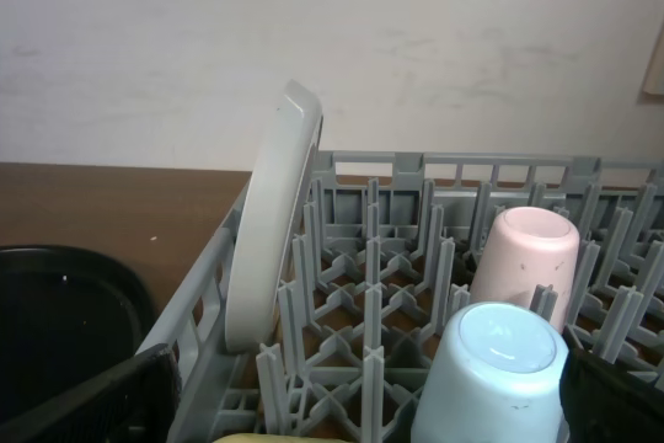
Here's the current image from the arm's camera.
The lateral offset of the small black tray located at (67,318) from the gripper fingertips is 25.7cm to the left.
Along the tool axis, the small black tray located at (67,318) sits beyond the tool tip by 19.7cm.
